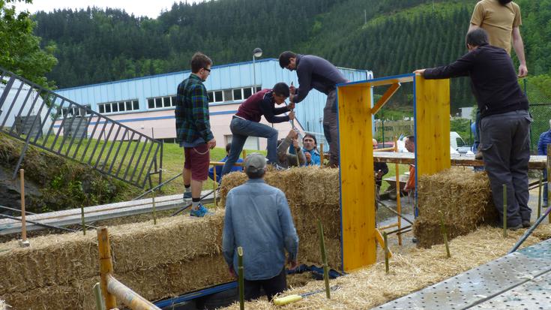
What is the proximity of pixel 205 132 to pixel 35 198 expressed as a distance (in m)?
5.10

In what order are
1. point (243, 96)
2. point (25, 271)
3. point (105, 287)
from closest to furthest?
1. point (105, 287)
2. point (25, 271)
3. point (243, 96)

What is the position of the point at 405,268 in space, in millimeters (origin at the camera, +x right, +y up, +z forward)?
(989, -863, 3688)

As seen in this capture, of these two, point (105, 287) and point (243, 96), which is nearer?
point (105, 287)

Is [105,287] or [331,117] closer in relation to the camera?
[105,287]

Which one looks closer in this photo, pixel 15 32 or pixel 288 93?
pixel 288 93

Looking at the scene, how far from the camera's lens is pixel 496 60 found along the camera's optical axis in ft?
16.1

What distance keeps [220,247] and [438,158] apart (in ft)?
10.5

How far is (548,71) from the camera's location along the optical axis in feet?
165

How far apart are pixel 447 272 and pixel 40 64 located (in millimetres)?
23093

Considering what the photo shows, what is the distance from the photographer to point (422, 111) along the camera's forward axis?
18.4 feet

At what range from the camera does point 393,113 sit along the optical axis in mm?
64375

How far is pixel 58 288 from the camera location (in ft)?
19.2

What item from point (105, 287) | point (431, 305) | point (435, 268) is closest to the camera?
point (431, 305)

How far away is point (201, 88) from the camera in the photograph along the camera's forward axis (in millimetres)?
6426

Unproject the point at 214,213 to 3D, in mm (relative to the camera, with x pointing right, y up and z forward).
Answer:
(-870, -837, 6926)

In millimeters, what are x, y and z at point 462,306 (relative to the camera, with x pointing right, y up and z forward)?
(1111, -901, 2879)

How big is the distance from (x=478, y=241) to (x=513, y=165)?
1.09 m

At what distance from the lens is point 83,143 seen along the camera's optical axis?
53.0 feet

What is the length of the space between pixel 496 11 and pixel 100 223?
7033 mm

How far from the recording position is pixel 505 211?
4527 mm

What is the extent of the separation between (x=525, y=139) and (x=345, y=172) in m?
2.23

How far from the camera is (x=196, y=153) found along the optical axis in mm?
6504
